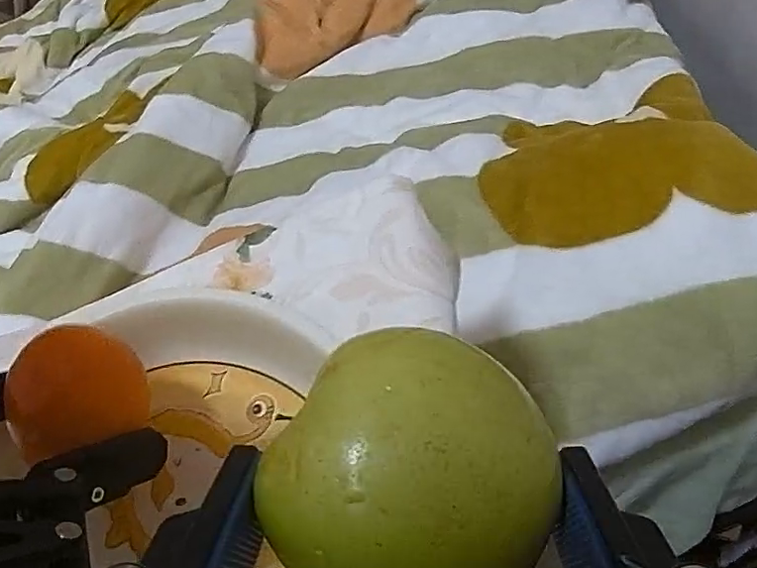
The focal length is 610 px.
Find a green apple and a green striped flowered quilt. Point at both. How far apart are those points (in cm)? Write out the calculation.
Green apple: at (411, 492), depth ≈ 9.0 cm
Green striped flowered quilt: at (483, 54), depth ≈ 62.7 cm
Offset in the image plane ≈ 32.0 cm
Depth offset = 62.7 − 9.0 = 53.7 cm
Distance = √(offset in the image plane² + depth offset²) = √(32.0² + 53.7²) = 62.5 cm
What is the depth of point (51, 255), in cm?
48.4
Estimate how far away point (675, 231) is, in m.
0.35
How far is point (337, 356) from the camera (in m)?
0.11
